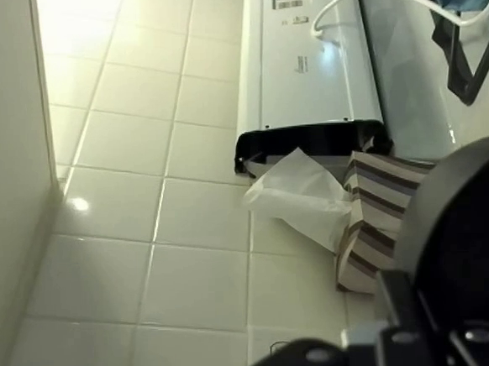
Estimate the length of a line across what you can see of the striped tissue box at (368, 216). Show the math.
True size ≈ 15.4 cm
Endpoints: (339, 288), (393, 158)
Apparent size = √((393 - 339)² + (288 - 158)²) = 141 px
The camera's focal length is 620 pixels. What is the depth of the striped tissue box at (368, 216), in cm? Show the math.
Depth = focal length · true size / apparent size = 620 · 15.4 / 141 = 67.7 cm
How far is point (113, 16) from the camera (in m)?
0.996
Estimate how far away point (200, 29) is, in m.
1.016
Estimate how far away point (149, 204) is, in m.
0.732
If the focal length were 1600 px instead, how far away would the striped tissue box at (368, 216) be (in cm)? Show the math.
Depth = focal length · true size / apparent size = 1600 · 15.4 / 141 = 174.8 cm
